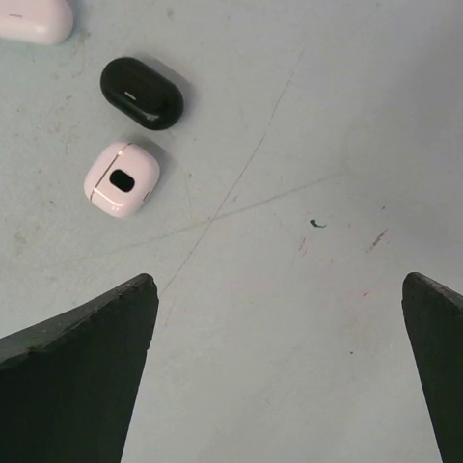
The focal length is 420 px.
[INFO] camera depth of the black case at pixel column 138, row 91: 12 inches.
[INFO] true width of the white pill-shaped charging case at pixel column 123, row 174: 2 inches.
